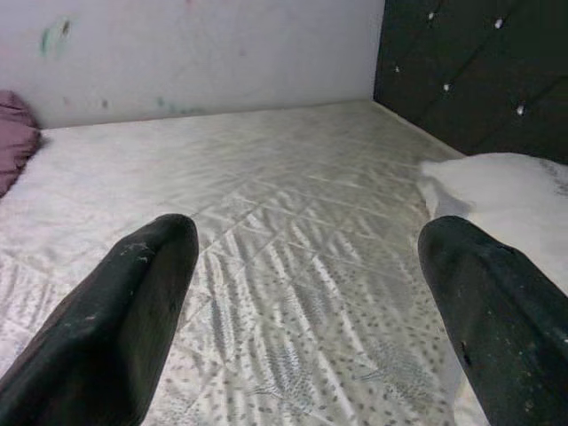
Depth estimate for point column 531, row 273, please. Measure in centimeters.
6.8
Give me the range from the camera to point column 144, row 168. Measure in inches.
38.3
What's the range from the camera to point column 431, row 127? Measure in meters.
1.158
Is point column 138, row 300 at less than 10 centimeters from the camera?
yes
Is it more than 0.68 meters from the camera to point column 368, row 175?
yes
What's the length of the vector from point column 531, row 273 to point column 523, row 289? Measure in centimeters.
0.6
